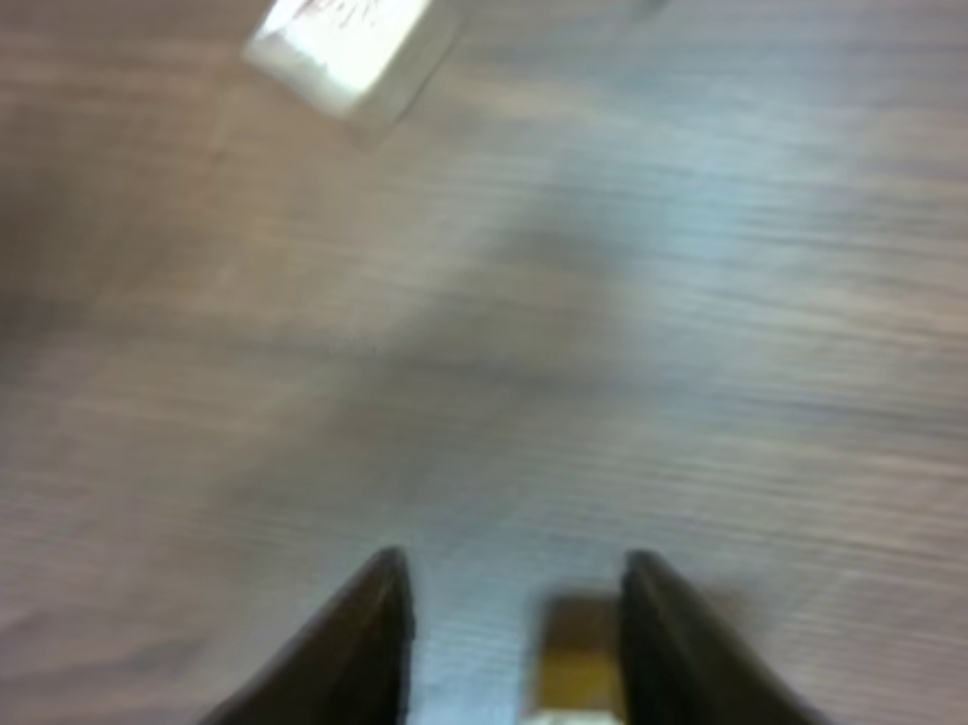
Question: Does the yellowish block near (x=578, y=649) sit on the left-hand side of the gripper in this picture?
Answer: Nope.

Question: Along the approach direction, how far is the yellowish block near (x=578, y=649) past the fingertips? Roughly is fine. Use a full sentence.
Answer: In the gripper's forward direction, the gap from the tips to the yellowish block near (x=578, y=649) measures 7 centimeters.

